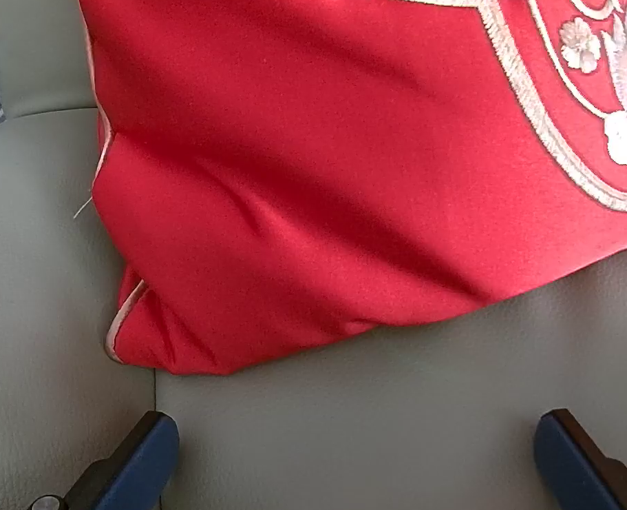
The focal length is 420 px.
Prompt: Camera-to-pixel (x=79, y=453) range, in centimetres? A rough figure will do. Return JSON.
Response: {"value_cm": 10}

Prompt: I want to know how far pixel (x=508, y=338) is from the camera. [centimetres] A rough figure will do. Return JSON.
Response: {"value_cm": 11}

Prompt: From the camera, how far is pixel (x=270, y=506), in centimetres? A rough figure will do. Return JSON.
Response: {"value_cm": 9}

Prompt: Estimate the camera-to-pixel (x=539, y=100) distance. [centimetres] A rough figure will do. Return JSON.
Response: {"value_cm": 8}

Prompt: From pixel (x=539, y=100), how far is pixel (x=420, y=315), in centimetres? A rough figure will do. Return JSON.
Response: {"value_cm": 6}

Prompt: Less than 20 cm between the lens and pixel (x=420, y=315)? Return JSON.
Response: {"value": true}

